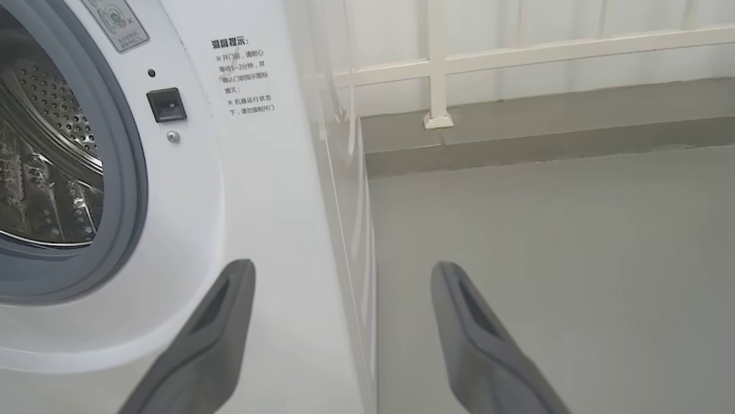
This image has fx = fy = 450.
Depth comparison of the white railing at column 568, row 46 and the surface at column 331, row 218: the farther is the white railing at column 568, row 46.
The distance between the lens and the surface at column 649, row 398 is 21.3 inches.
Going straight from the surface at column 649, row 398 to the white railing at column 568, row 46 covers 27.9 inches.
